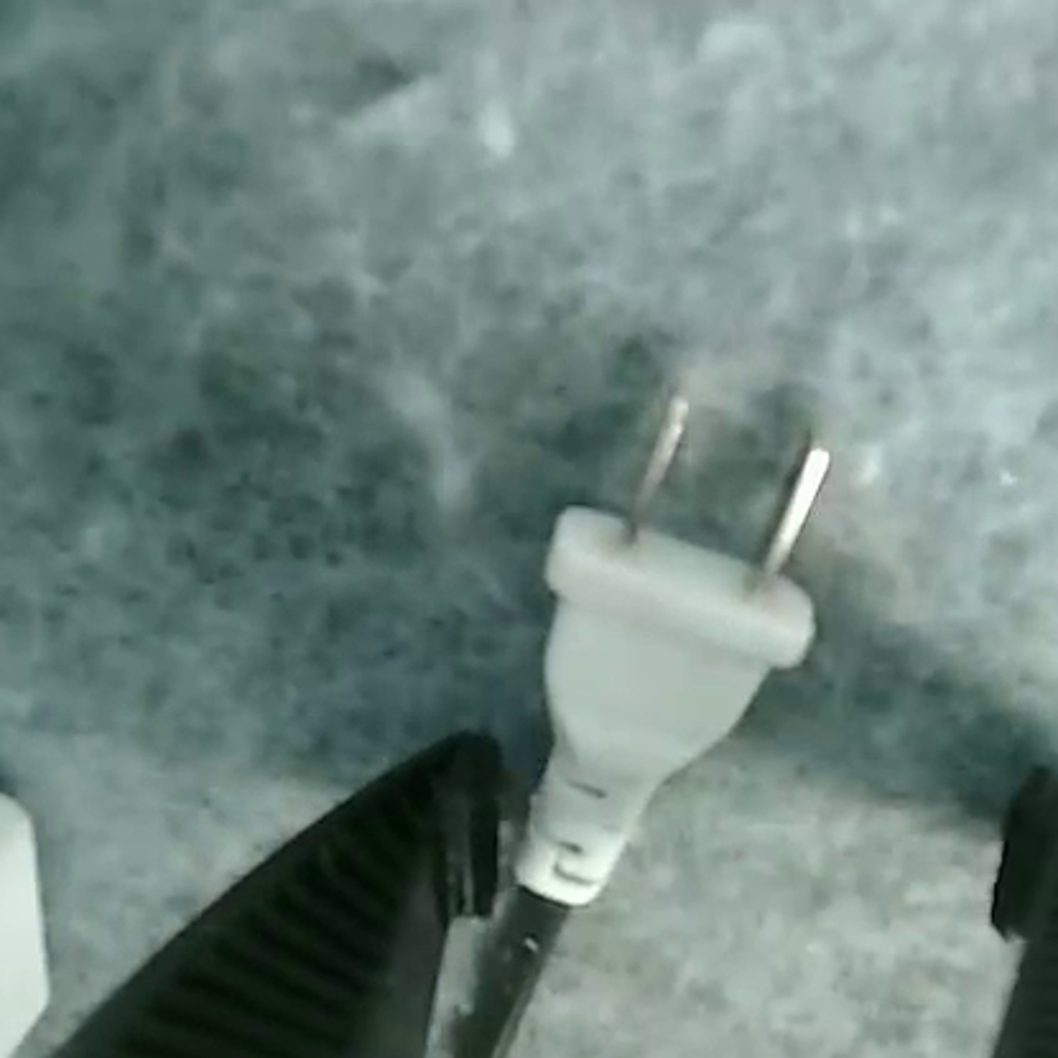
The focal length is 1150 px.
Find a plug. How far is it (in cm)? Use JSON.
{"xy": [671, 630], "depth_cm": 11.1}
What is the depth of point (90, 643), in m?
0.122
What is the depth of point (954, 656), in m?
0.117
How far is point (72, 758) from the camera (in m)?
0.127
